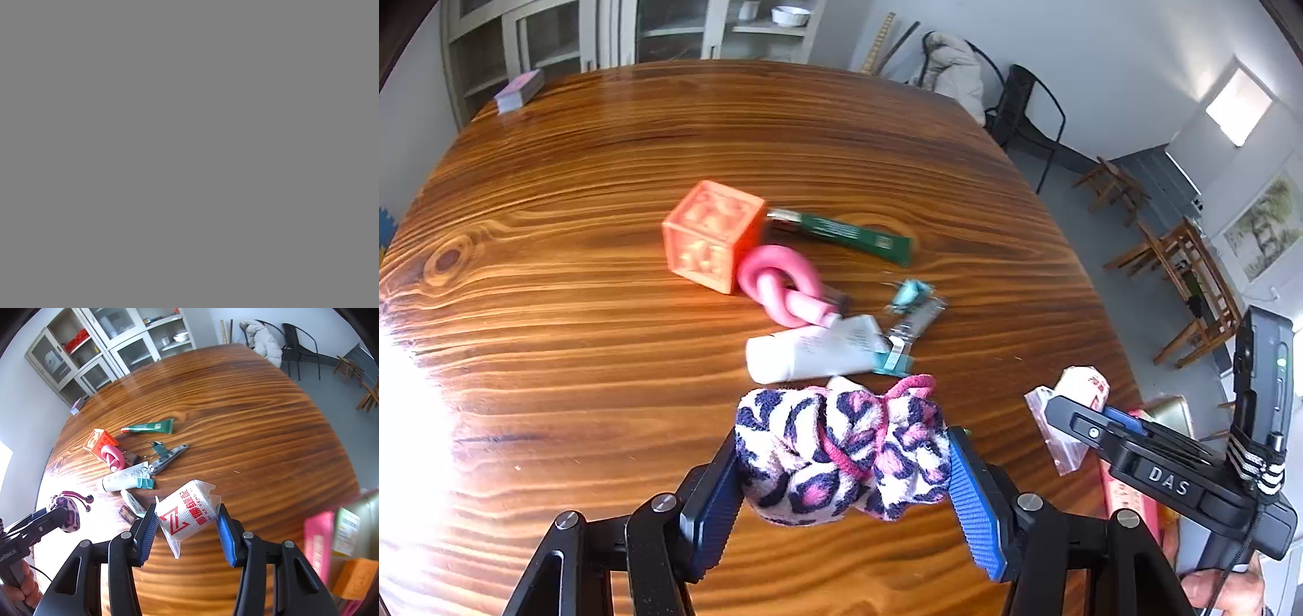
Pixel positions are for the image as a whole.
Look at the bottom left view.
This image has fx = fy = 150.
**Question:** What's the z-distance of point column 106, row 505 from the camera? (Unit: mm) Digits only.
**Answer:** 237

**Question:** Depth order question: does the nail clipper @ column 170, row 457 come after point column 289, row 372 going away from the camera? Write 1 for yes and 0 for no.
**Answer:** 0

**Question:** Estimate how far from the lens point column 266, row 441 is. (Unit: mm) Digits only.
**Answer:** 202

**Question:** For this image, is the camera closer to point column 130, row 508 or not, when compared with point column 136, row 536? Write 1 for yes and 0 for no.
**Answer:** 0

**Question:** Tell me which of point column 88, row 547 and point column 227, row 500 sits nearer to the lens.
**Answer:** point column 88, row 547

